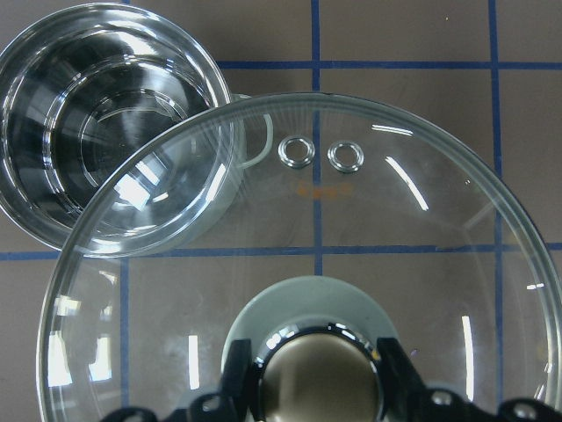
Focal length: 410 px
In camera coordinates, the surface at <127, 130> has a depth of 0.476 m.
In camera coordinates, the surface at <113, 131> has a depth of 0.476 m.
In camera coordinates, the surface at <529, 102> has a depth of 0.531 m.
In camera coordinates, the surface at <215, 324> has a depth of 0.231 m.
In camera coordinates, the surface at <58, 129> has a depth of 0.442 m.
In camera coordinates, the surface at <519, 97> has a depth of 0.530 m.
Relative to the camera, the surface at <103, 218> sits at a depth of 0.211 m.
